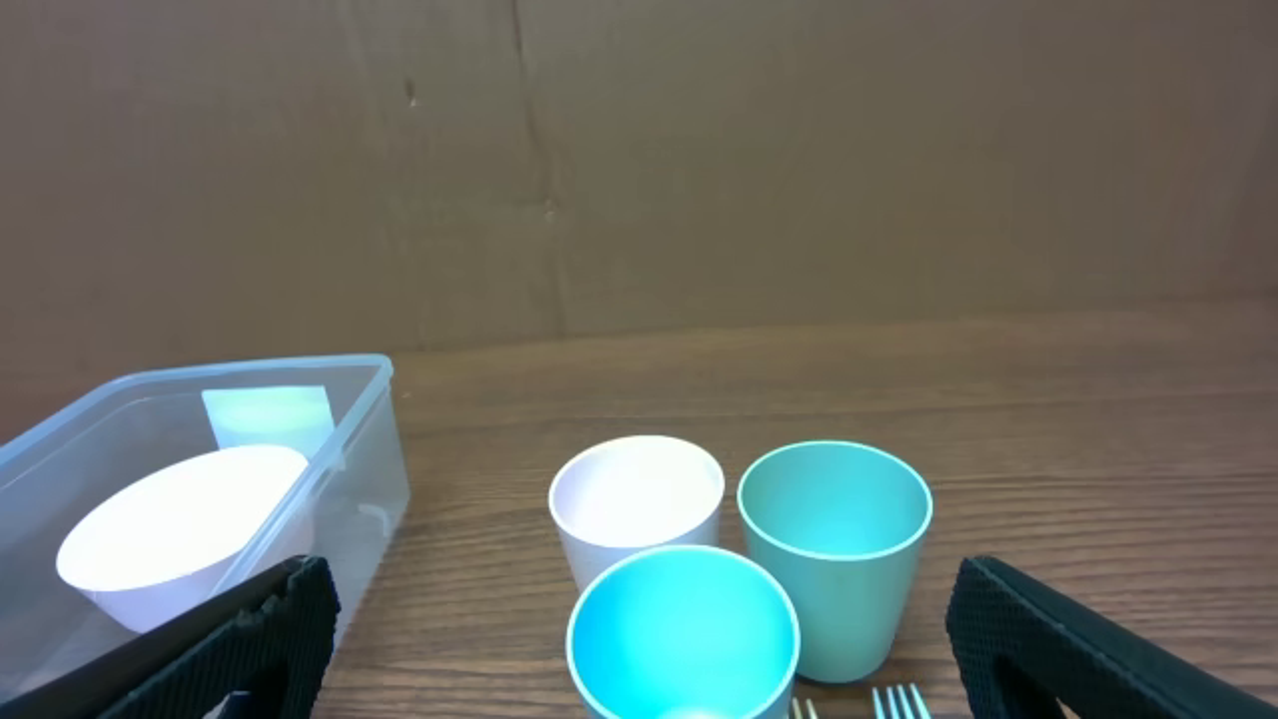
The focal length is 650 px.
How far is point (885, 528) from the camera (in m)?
0.29
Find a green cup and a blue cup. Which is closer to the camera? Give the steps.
Green cup: pixel (831, 498), depth ≈ 30.6 cm
Blue cup: pixel (685, 622), depth ≈ 25.2 cm
Depths: 25.2 < 30.6
Closer to the camera: blue cup
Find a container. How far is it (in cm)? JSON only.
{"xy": [308, 402], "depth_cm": 40.4}
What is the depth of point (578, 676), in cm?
19.9
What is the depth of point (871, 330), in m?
0.60
